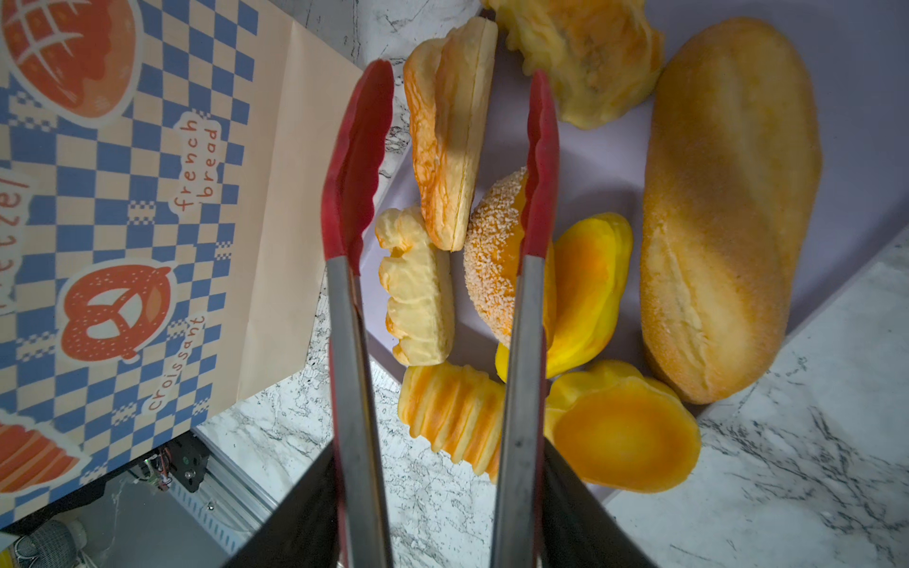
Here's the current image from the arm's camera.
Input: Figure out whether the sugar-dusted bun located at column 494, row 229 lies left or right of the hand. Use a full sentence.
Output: The side of the gripper that the sugar-dusted bun located at column 494, row 229 is on is the right.
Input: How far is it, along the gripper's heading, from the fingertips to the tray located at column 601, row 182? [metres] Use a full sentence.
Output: The gripper's remaining advance to be level with the tray located at column 601, row 182 is 0.158 metres.
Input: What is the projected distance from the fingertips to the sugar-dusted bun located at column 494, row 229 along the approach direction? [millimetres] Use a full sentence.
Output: In the pointing direction, the distance still to close between the jaws and the sugar-dusted bun located at column 494, row 229 is 113 millimetres.
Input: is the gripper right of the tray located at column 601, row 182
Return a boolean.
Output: false
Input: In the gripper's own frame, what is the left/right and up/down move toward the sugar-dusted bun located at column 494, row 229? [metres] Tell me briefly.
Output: Move 0.033 metres to the right and 0.026 metres up.
